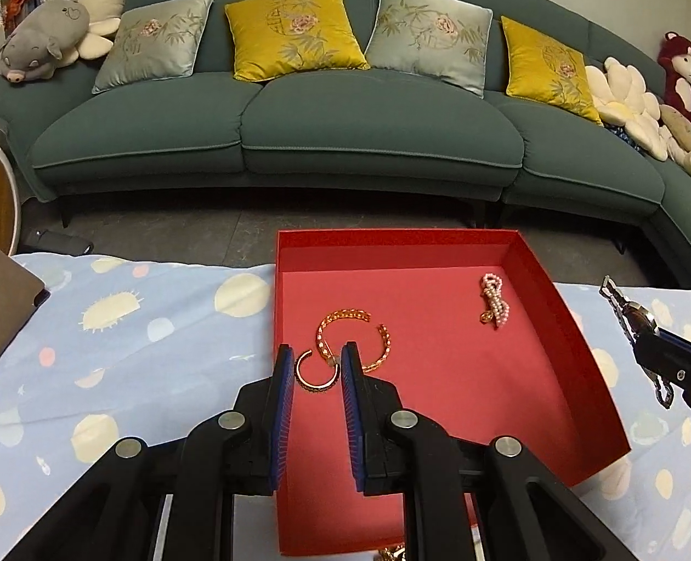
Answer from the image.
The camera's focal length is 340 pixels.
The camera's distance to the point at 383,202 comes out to 110 cm.
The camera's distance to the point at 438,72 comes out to 92 cm.
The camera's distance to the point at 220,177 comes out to 80 cm.
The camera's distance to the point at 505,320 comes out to 28 cm.
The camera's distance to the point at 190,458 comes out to 6 cm.
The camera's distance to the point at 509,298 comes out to 31 cm.
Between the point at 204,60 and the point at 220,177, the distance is 54 cm.
